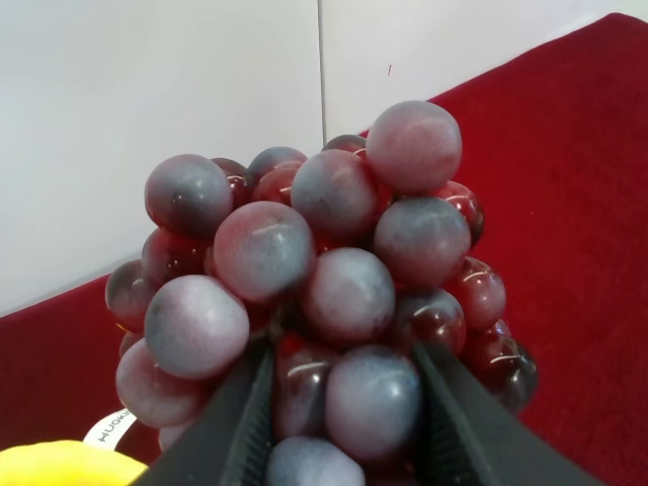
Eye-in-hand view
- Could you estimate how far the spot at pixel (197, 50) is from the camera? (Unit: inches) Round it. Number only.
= 18
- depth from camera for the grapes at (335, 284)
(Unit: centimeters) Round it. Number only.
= 11
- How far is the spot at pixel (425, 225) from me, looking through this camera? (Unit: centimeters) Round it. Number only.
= 11
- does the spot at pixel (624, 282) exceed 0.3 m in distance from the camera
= Yep.
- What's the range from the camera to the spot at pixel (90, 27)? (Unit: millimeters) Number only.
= 396
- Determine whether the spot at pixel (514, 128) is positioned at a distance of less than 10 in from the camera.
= Nope.
